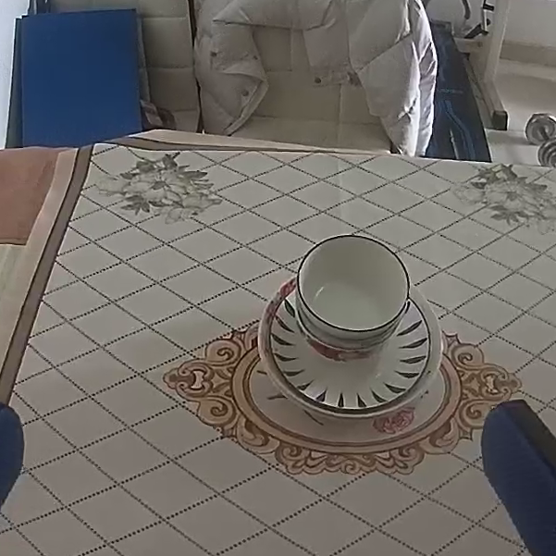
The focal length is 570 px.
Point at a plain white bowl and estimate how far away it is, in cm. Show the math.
Location: (350, 279)
Edge pixels: (297, 292), (409, 292)
Size in pixels = 409 - 297 = 112 px
Physical size: about 11.1 cm
Distance = focal length * physical size / size in pixels = 570 * 11.1 / 112 = 56.5 cm
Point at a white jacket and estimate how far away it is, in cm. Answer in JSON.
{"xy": [361, 17], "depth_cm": 119.4}
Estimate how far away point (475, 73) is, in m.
2.217
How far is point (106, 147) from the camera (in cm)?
89.4
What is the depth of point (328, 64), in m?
1.291
